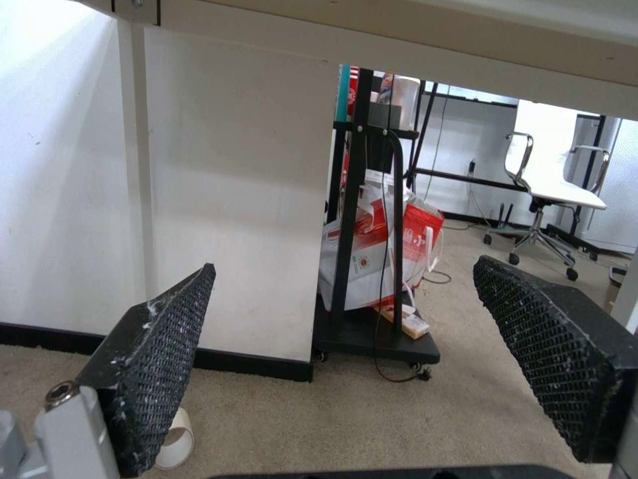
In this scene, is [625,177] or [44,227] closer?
[44,227]

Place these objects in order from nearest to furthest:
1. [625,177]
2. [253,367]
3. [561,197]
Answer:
[253,367], [561,197], [625,177]

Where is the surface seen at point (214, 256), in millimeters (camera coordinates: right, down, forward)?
(-273, 25, 855)

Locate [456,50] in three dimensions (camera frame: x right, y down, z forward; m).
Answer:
(0.272, -0.285, 0.630)

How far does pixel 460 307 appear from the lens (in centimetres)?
149.5

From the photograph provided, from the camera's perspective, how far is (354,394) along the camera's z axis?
0.949m

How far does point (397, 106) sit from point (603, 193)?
2.578 meters

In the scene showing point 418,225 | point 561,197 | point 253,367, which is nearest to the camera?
point 253,367

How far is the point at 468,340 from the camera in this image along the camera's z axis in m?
1.284

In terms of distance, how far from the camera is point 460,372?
111.2 cm

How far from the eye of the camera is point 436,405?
0.966 m

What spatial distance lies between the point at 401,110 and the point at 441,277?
3.124 feet

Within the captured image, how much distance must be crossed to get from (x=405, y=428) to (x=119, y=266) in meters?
0.843

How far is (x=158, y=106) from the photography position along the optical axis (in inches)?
29.80

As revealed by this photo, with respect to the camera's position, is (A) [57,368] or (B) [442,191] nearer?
(A) [57,368]

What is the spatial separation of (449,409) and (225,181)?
808 millimetres

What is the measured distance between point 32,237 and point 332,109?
2.691 feet

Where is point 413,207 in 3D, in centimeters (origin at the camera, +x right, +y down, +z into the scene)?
(35.4, -10.2, 120.2)

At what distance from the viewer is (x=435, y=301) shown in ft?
4.923

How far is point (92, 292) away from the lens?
88.2 centimetres

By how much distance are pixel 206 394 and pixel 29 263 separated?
54.2 centimetres

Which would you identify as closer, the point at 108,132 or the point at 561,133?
the point at 108,132

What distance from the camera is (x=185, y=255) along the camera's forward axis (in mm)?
852
